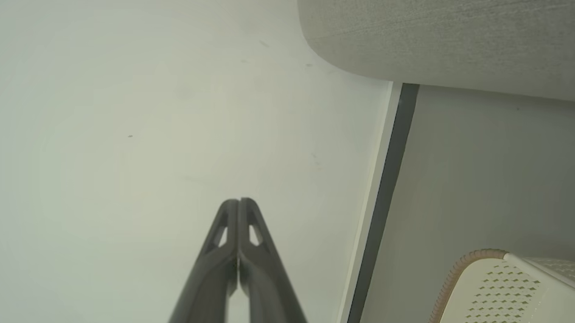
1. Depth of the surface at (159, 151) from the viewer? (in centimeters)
Looking through the camera, the surface at (159, 151) is about 57cm away.
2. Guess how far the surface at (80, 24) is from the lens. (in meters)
Relative to the camera, the surface at (80, 24) sits at a depth of 0.48m.
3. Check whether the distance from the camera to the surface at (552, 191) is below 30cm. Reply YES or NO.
NO
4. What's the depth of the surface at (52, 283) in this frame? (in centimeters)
The range from the camera to the surface at (52, 283) is 56cm.
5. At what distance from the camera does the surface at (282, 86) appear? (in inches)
The surface at (282, 86) has a depth from the camera of 24in.
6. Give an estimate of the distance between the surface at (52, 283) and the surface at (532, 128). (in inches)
A string stretched from the surface at (52, 283) to the surface at (532, 128) would measure 36in.
